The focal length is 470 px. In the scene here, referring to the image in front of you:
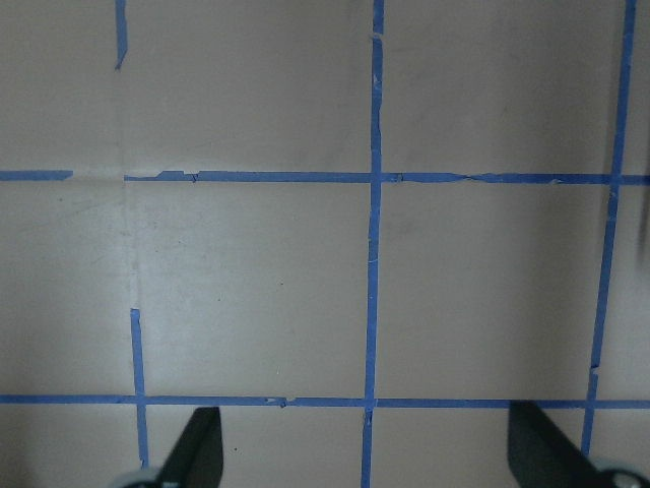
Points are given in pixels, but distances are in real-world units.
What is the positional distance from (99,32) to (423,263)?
0.38 meters

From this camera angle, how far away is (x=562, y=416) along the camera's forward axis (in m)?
0.51

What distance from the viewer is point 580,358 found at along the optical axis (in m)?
0.50

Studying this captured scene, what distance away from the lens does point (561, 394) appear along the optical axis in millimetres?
503

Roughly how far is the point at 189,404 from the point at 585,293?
16.97 inches

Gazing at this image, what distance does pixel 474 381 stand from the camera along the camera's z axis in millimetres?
501

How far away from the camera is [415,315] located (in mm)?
489

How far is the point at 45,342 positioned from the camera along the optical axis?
0.49 meters

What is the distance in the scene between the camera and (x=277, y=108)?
455mm

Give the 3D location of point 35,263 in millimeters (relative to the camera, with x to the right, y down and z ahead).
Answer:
(-298, 20, 481)

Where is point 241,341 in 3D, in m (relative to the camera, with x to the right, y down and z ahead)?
(-0.090, 0.101, 0.495)

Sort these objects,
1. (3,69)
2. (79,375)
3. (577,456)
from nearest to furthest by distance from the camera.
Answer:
(577,456)
(3,69)
(79,375)

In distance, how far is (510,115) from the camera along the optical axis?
0.46m

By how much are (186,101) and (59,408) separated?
1.162ft

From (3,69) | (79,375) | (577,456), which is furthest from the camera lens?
(79,375)

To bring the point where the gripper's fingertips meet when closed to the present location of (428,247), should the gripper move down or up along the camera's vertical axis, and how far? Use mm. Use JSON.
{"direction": "up", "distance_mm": 54}

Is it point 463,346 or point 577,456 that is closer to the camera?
point 577,456

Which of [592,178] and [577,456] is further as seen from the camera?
[592,178]

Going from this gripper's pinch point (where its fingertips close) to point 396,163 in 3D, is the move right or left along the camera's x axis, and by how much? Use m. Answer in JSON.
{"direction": "right", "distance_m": 0.056}

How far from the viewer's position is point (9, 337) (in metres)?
0.49

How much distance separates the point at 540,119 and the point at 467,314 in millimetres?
205

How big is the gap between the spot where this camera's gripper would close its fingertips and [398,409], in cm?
37.2

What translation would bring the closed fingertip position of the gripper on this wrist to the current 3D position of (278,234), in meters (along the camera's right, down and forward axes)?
(-0.060, -0.067, 0.316)

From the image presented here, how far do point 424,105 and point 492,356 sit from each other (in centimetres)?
26.7

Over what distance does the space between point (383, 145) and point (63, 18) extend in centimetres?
32.5

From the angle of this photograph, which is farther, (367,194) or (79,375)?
(79,375)

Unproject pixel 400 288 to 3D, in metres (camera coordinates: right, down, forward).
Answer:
(0.075, 0.045, 0.484)
